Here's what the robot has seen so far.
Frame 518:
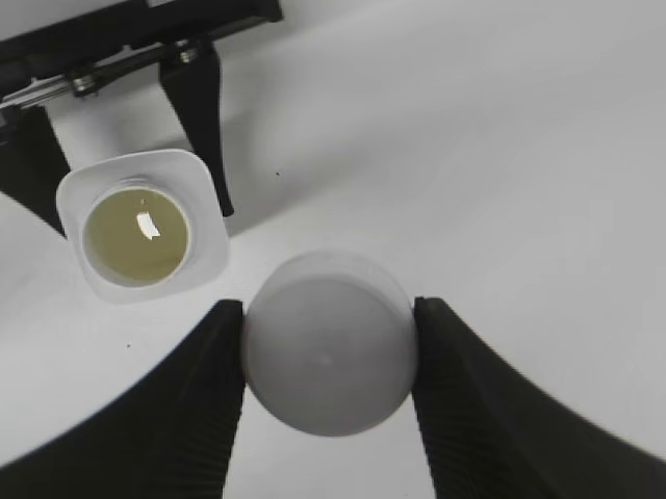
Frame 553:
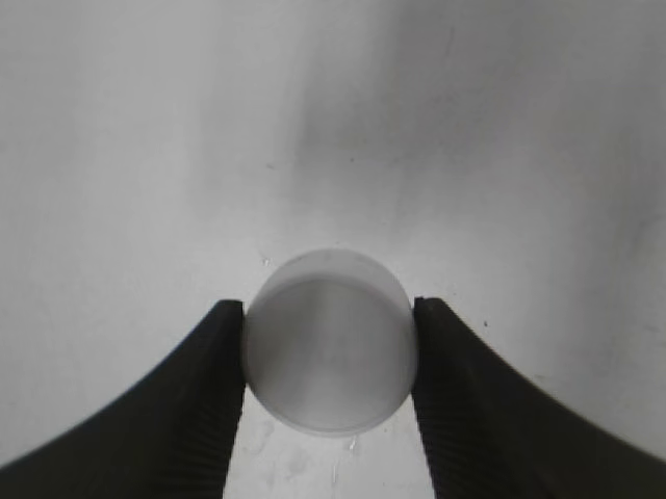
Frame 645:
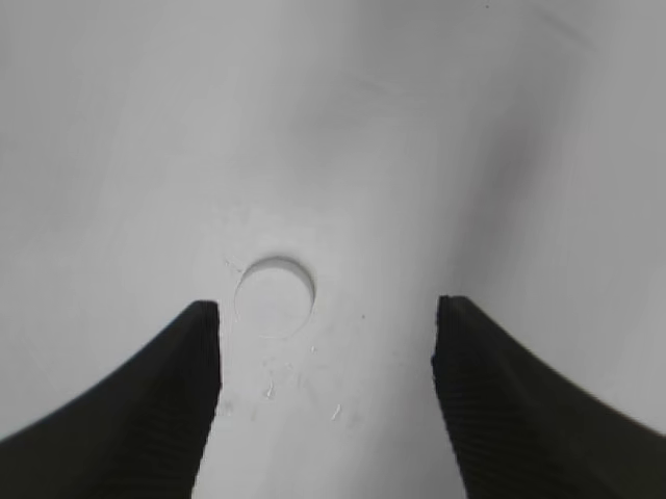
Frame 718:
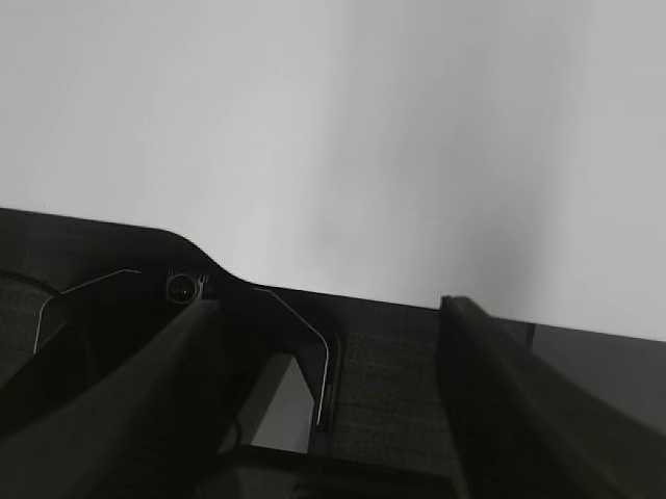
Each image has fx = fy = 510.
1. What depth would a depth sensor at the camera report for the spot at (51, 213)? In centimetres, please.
30.3
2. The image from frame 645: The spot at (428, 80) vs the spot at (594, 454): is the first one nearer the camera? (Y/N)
N
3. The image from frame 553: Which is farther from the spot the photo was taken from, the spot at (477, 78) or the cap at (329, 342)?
spot at (477, 78)
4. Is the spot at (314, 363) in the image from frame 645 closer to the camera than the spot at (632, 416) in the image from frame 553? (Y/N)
N
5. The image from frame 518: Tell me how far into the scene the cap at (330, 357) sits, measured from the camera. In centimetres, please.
10.1
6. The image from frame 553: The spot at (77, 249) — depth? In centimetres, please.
17.0
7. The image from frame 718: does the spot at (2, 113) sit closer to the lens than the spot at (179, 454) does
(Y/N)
N
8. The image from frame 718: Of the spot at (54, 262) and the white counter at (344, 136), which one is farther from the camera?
spot at (54, 262)
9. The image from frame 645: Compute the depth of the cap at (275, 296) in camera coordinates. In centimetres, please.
25.8
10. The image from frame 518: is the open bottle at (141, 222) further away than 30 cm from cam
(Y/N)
N
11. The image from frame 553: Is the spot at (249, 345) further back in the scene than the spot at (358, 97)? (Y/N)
N
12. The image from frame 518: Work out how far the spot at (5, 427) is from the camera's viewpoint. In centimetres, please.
28.5
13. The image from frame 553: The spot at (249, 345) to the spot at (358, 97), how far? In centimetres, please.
8.0
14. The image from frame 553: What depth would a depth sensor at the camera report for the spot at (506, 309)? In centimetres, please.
16.0
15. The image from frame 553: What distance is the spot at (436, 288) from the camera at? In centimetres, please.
16.1
